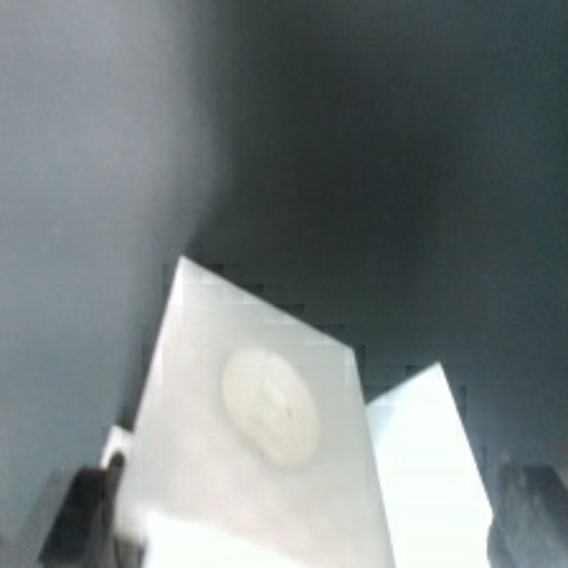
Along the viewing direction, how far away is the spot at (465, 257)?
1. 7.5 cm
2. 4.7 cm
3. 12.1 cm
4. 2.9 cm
3
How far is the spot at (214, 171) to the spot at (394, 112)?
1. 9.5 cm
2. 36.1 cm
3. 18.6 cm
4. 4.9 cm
4
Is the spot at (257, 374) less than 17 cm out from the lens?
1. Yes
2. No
1
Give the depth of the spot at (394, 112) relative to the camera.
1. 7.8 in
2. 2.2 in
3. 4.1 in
3
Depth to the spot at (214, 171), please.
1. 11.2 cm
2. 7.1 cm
1
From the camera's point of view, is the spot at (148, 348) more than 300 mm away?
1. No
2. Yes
1
